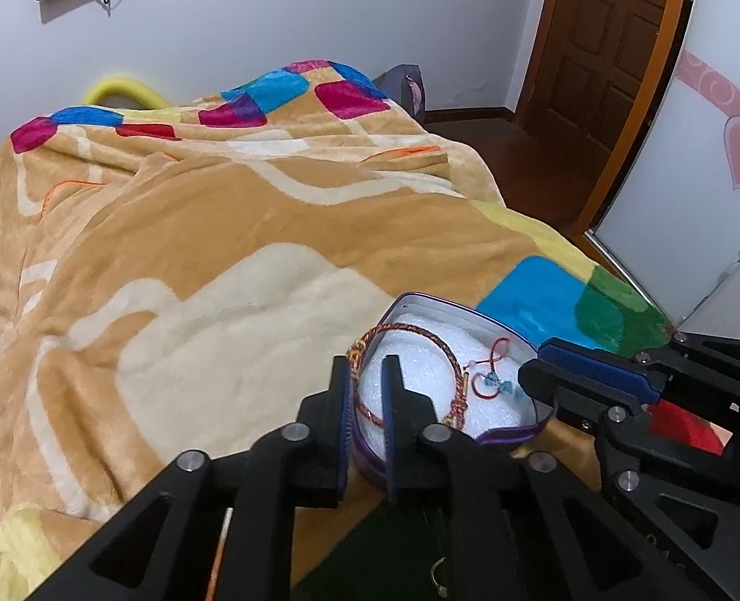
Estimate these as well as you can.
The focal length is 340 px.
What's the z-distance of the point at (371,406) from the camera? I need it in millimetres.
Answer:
It's roughly 137 millimetres from the lens.
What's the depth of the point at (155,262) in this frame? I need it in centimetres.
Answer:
I'd say 19.9 centimetres.
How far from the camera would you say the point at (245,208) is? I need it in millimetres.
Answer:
233 millimetres, roughly.
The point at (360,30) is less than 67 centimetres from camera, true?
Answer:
Nope
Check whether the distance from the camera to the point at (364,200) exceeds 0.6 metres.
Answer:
Nope
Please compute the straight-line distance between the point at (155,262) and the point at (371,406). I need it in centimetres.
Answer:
Looks like 17.3 centimetres.
